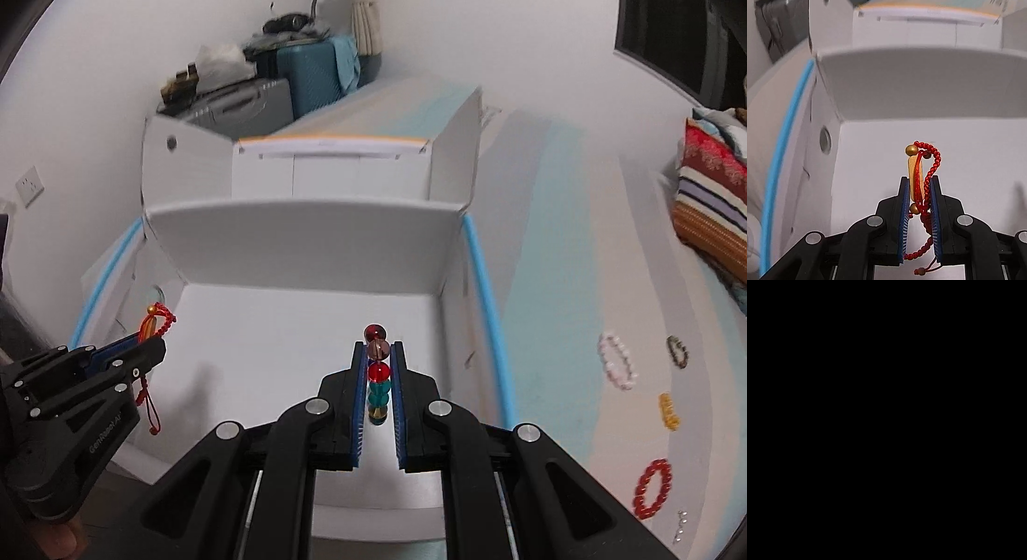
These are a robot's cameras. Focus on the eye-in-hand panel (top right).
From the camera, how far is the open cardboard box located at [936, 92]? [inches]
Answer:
9.5
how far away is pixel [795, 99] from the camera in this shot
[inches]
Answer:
6.4
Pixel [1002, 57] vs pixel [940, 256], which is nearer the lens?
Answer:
pixel [940, 256]
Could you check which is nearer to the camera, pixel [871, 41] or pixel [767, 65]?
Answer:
pixel [871, 41]
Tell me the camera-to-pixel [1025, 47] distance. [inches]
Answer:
11.1
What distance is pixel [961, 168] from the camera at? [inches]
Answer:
9.5
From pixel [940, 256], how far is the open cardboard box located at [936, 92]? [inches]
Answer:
8.3
